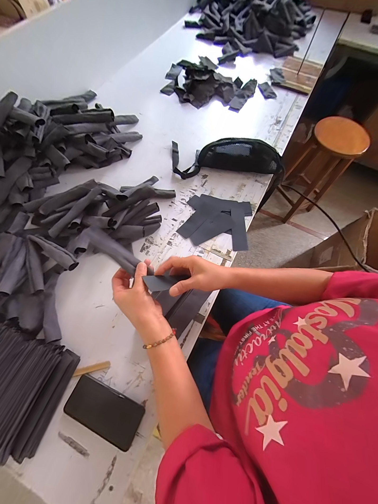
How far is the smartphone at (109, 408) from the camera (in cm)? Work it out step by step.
Edge pixels: (71, 393), (136, 431)
Real span across the line of sight ≈ 16.6 cm
Span in pixels = √((136 - 71)² + (431 - 393)²) = 75 px
Focal length ≈ 190 px
Distance = focal length × real span / span in pixels = 190 × 16.6 / 75 = 42.1 cm
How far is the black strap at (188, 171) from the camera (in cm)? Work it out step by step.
Edge pixels: (172, 141), (196, 174)
Real span across the line of sight ≈ 15.2 cm
Span in pixels = √((196 - 172)² + (174 - 141)²) = 41 px
Distance = focal length × real span / span in pixels = 190 × 15.2 / 41 = 70.4 cm
